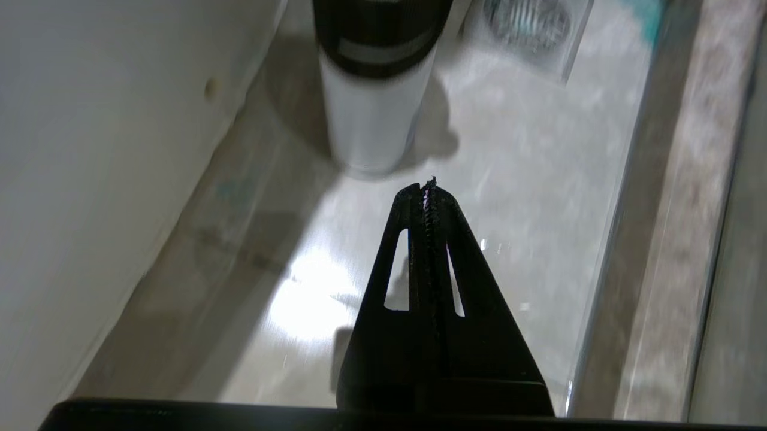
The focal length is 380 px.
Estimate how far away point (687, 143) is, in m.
0.286
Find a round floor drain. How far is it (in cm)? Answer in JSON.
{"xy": [528, 23], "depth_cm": 35.7}
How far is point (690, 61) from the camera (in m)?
0.305
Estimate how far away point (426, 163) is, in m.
0.318
